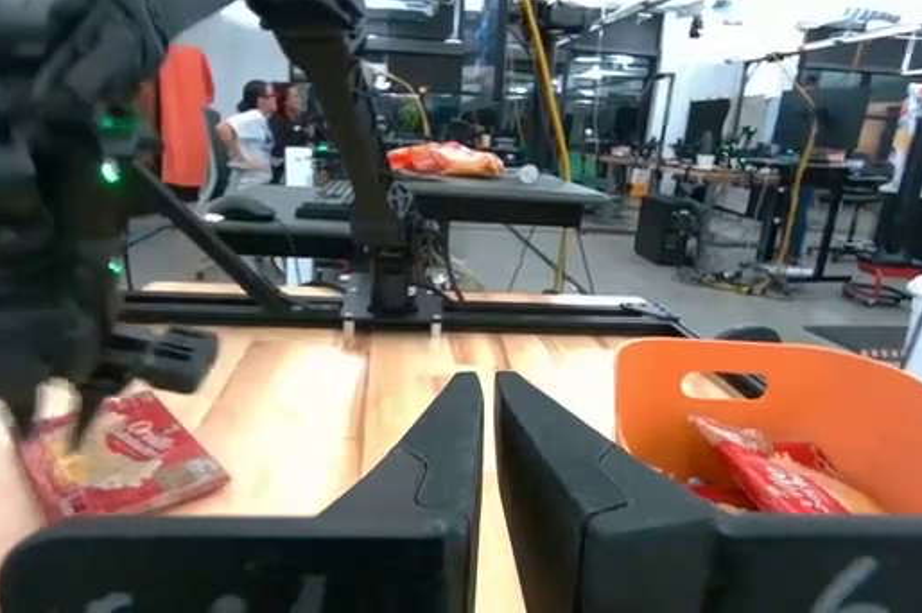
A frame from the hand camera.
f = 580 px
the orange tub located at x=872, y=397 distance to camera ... 35.9 cm
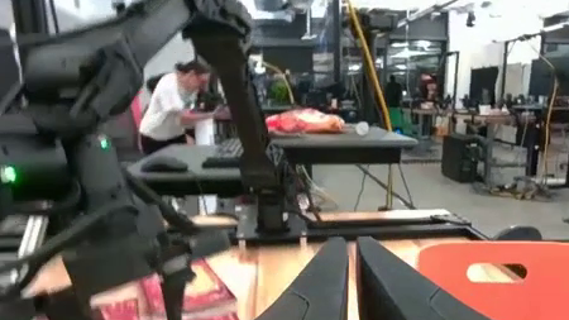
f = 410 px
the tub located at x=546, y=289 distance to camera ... 40.3 cm
